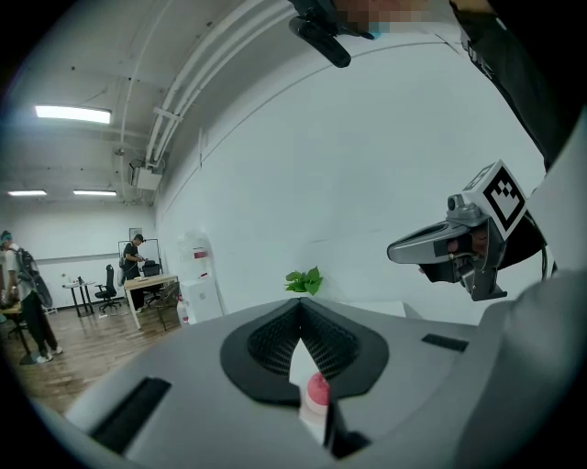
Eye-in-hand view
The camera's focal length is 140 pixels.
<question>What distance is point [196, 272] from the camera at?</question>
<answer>Its depth is about 112.0 centimetres.</answer>
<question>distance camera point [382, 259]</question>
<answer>Point [382, 259] sits about 52.3 centimetres away.</answer>
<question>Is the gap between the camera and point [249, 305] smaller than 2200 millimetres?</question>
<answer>yes</answer>
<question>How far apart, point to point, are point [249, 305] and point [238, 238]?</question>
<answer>Just about 52.0 centimetres.</answer>
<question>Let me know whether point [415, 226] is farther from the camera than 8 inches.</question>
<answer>yes</answer>
